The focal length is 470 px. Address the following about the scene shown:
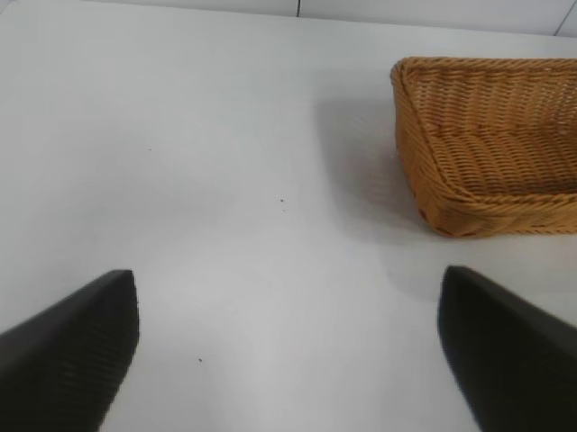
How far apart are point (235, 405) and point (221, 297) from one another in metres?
0.085

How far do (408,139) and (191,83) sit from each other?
0.268m

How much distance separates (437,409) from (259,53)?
0.451m

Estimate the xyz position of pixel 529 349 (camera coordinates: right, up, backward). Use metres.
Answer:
(0.042, -0.026, -0.084)

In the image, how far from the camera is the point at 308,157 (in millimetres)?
492

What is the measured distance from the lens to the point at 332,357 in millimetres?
357

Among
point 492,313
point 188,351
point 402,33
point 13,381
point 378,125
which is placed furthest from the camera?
point 402,33

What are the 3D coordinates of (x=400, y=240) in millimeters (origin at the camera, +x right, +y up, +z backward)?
(99, -34, -433)

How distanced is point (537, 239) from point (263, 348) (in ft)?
0.925

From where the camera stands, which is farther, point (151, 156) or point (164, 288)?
point (151, 156)

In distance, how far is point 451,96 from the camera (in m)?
0.501

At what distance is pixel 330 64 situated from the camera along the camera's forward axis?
597mm

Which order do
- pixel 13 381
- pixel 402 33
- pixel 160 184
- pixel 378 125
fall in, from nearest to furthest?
pixel 13 381
pixel 160 184
pixel 378 125
pixel 402 33

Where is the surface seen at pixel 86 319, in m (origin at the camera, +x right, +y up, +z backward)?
(-0.042, -0.024, -0.096)

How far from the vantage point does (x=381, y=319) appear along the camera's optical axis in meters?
0.381

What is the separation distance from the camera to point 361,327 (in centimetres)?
37.5

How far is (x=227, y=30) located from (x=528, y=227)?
43.9 centimetres

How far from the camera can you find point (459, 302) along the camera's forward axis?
0.112m

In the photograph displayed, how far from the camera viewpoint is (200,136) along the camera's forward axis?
496mm

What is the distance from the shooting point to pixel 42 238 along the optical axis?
399 mm

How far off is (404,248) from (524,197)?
0.109 metres

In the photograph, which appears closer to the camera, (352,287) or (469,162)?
(352,287)
